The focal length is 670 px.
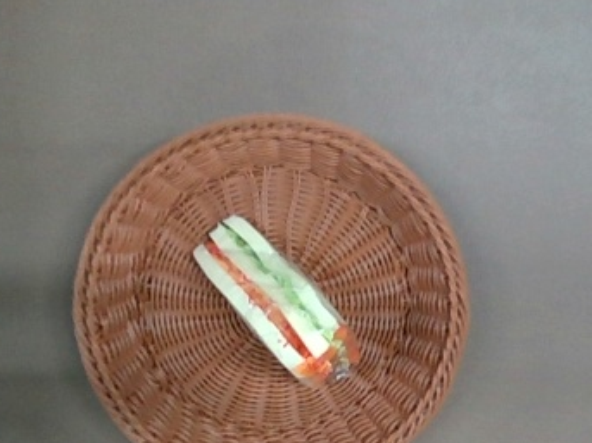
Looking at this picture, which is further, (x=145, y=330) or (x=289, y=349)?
(x=145, y=330)

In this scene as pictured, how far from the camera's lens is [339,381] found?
54.1 cm

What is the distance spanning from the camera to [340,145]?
0.484 metres

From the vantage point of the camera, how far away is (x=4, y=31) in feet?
1.719

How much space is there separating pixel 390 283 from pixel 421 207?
79 mm

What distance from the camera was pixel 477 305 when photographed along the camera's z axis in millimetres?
556

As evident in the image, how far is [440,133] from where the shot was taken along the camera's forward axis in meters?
0.540

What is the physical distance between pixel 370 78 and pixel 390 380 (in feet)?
0.793

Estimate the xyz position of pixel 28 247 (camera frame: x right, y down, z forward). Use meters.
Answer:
(-0.215, 0.022, 0.542)

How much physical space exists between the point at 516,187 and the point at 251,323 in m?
0.250

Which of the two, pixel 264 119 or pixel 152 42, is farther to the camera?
pixel 152 42

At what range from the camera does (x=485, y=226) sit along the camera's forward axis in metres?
0.549

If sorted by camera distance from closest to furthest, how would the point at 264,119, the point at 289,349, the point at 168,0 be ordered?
the point at 289,349, the point at 264,119, the point at 168,0

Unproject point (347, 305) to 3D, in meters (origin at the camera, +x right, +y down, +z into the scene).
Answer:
(0.042, 0.069, 0.536)

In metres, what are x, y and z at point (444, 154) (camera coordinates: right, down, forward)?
(0.119, -0.053, 0.541)

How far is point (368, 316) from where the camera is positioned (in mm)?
538

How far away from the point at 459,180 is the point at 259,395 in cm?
24.1

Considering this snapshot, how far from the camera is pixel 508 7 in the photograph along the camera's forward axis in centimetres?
53.0

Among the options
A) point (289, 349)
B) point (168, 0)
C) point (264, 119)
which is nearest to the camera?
point (289, 349)

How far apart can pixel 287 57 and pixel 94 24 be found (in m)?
0.148

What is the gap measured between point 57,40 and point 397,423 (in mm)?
394

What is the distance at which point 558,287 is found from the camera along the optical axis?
0.556 m
